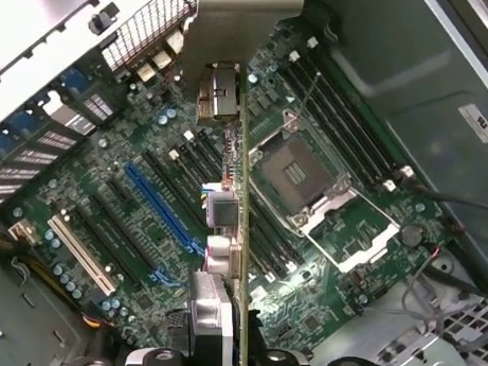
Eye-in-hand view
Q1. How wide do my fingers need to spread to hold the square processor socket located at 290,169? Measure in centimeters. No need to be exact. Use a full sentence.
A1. A gripper closing on the square processor socket located at 290,169 needs an opening of about 7 centimeters.

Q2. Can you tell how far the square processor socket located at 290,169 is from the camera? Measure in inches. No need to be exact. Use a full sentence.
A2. In camera coordinates, the square processor socket located at 290,169 has a depth of 15 inches.

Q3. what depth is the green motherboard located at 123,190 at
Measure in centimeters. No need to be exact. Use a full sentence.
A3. The green motherboard located at 123,190 has a depth from the camera of 37 centimeters.

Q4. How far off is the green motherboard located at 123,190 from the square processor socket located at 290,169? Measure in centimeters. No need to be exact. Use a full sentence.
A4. The Euclidean distance from the square processor socket located at 290,169 to the green motherboard located at 123,190 measures 15 centimeters.

